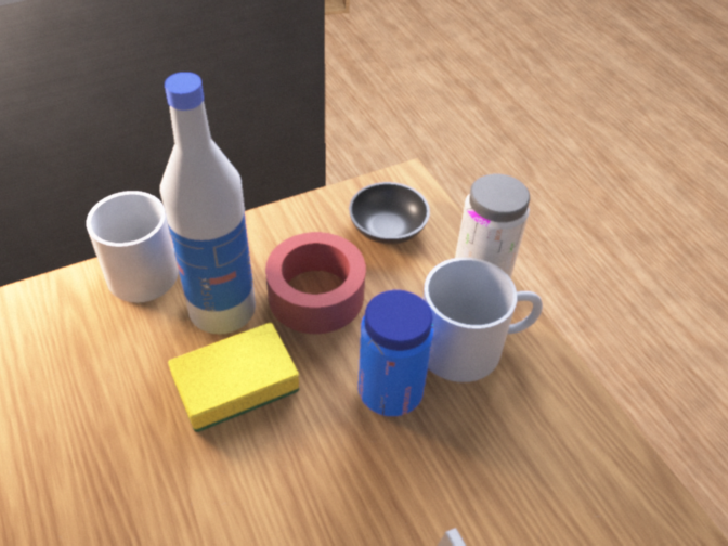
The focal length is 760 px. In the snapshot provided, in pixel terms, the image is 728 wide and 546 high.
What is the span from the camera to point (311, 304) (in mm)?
797

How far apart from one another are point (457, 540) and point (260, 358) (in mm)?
354

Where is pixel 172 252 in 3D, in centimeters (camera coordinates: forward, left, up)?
(85.3, 21.8, 2.3)

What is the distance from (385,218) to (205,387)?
1.080 ft

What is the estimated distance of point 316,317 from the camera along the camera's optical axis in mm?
810

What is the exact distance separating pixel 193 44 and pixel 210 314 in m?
0.52

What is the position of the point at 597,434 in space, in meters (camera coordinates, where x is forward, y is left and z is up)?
(0.763, -0.232, -0.161)

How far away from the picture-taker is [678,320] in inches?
71.07

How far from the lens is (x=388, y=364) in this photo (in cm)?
69.3

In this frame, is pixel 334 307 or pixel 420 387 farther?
pixel 334 307

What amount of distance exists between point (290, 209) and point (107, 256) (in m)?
0.25

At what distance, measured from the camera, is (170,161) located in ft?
2.24

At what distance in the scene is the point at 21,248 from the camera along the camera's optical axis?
124.6 cm

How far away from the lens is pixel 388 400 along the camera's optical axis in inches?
29.09

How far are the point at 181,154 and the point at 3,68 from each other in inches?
20.44

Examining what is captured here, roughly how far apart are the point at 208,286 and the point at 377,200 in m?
0.28

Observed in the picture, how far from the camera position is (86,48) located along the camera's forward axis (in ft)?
3.46

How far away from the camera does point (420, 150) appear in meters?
2.18

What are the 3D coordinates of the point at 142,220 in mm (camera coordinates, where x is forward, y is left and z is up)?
(865, 256, 61)
